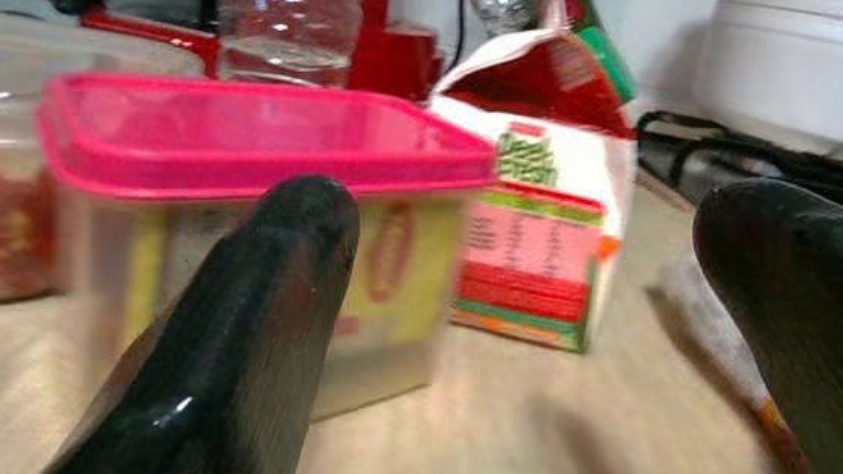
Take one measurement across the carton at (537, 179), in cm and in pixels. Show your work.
Physical size ≈ 9.6 cm
Edge pixels: (522, 31), (555, 348)
Size in the image = √((555 − 522)² + (348 − 31)²) = 319 px
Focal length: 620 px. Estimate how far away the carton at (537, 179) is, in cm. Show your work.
Depth = focal length × physical size ÷ size in the image = 620 × 9.6 ÷ 319 = 18.7 cm
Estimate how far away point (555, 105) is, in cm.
18.3
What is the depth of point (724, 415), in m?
0.175
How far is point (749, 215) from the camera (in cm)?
8.6
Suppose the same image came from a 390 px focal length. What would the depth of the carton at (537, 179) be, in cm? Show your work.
Depth = focal length × physical size ÷ size in the image = 390 × 9.6 ÷ 319 = 11.7 cm
